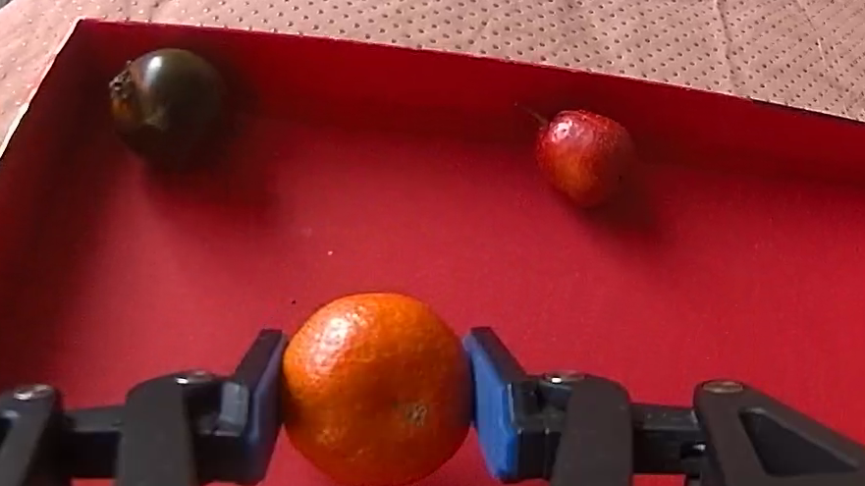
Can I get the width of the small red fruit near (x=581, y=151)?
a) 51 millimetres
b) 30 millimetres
b) 30 millimetres
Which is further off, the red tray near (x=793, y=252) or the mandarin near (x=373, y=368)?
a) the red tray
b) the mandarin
a) the red tray
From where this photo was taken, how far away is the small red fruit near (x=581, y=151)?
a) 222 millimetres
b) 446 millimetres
a) 222 millimetres
